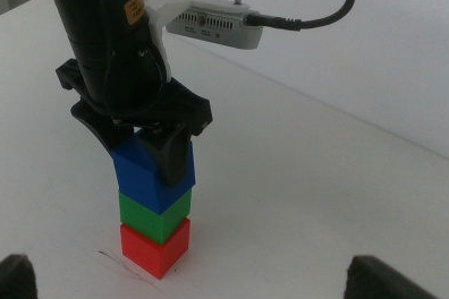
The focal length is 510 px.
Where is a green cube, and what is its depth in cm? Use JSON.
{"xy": [154, 225], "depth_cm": 45.8}
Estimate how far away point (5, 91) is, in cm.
72.5
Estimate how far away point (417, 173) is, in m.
0.62
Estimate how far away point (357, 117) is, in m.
0.70
